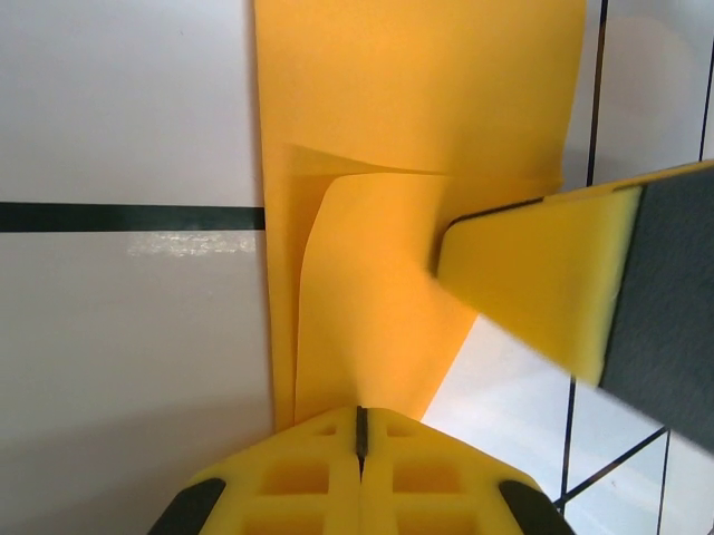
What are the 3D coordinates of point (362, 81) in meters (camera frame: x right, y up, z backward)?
(0.001, 0.038, -0.088)

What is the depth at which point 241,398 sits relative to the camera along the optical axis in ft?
0.265

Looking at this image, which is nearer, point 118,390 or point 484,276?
point 118,390

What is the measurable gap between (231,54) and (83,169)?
30mm

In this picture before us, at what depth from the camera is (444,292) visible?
108 millimetres

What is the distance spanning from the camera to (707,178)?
0.230 feet

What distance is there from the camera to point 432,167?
10.2 centimetres

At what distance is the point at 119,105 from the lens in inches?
2.51

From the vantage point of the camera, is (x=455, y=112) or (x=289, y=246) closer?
(x=289, y=246)

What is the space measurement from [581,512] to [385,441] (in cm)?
14.2

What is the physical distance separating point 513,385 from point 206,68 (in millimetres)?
116

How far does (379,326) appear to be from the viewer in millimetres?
97

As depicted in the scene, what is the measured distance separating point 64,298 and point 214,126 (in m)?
0.035

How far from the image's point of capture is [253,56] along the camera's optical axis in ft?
0.245

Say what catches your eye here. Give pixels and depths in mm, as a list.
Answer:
- paper [413, 112]: 97 mm

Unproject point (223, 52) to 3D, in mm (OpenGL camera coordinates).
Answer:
(-21, 35, -71)

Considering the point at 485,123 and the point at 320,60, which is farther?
the point at 485,123

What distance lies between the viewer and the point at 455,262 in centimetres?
10.0
